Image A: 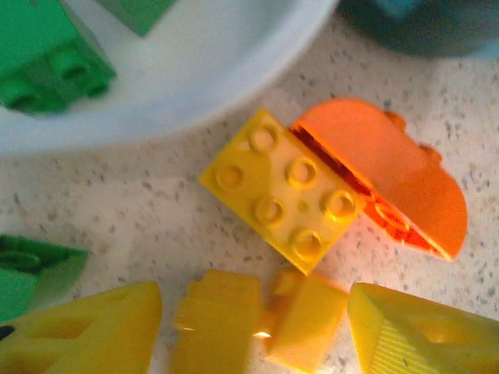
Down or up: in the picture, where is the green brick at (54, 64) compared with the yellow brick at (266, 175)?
up
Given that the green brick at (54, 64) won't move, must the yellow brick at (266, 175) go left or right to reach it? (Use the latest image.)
left
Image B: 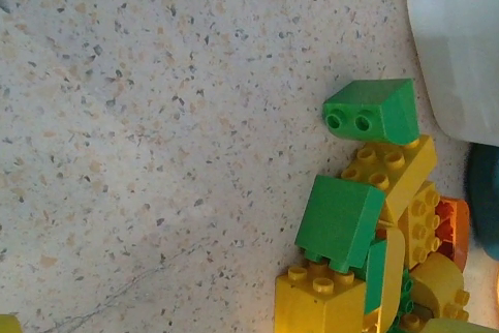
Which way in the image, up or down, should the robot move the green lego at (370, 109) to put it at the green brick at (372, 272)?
down
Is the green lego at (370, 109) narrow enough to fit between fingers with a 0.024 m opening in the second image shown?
No
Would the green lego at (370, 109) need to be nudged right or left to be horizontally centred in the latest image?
left
